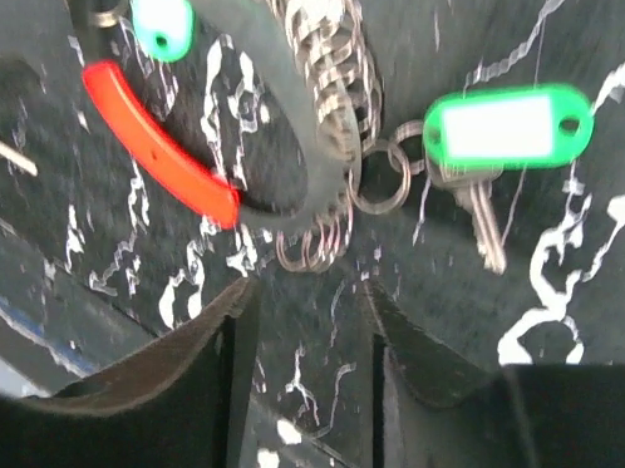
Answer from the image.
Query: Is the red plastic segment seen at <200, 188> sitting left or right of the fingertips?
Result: left
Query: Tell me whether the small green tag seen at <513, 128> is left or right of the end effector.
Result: right
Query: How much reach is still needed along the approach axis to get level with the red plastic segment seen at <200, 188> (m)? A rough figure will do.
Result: approx. 0.07 metres
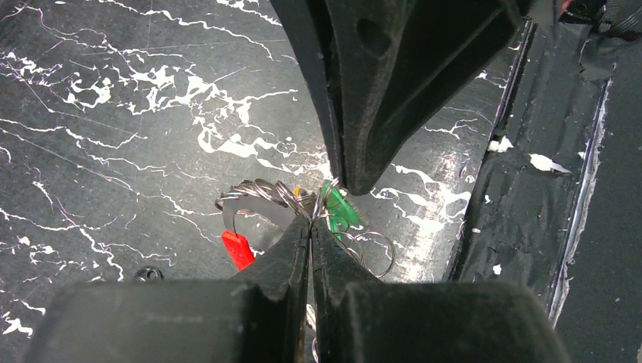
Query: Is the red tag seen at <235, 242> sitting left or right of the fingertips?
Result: left
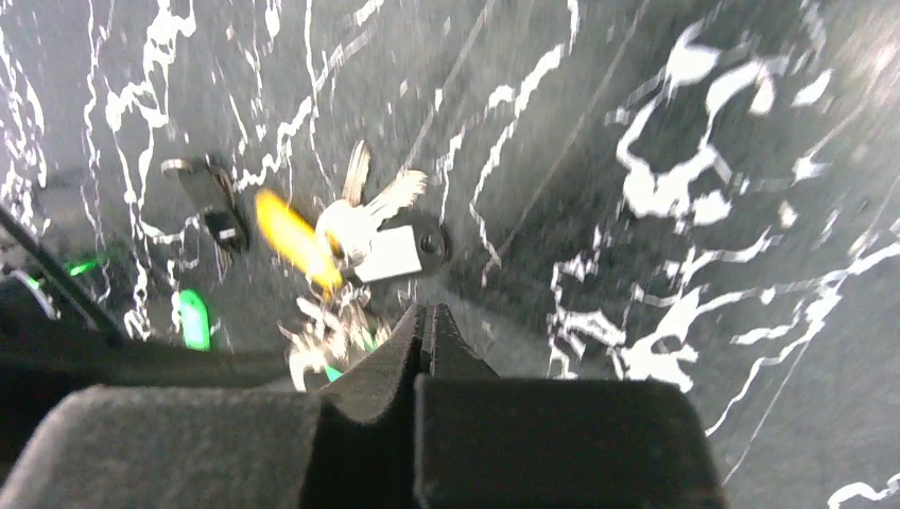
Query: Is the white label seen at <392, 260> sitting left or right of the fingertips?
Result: left
